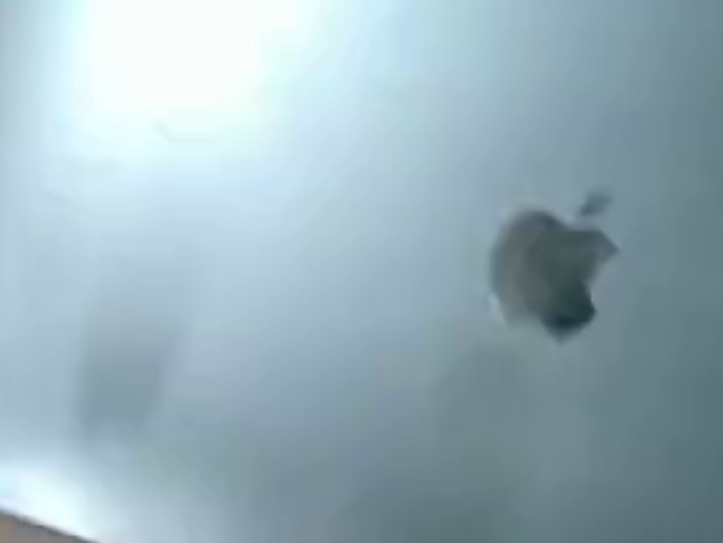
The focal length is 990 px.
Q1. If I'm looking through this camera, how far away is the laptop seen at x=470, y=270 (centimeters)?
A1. Around 25.5 cm.

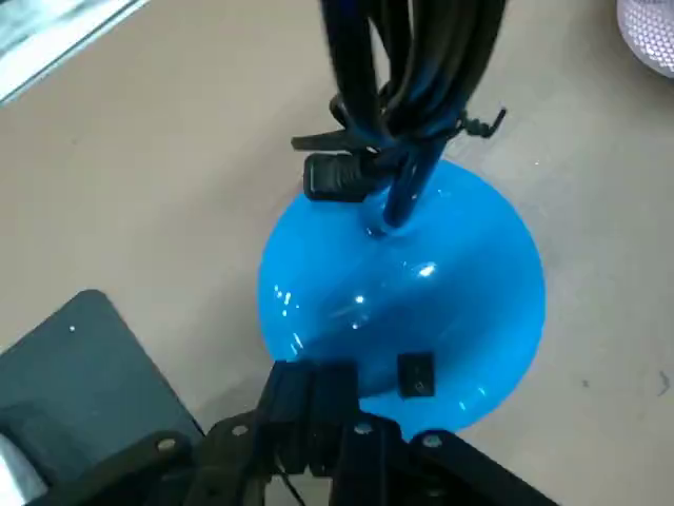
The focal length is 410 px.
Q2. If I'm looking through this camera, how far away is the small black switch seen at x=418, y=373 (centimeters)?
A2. Around 16.6 cm.

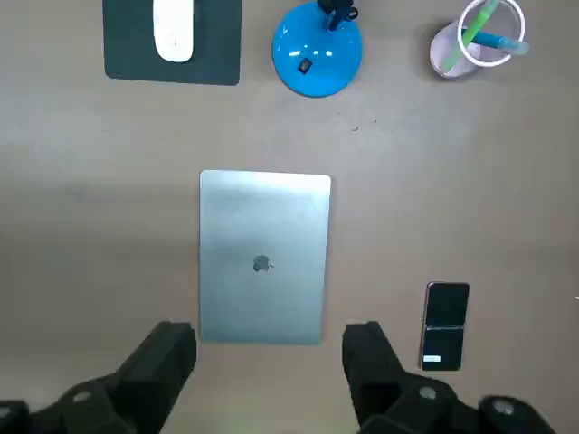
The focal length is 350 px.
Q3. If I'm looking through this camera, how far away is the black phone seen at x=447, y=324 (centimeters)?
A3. Around 62.5 cm.

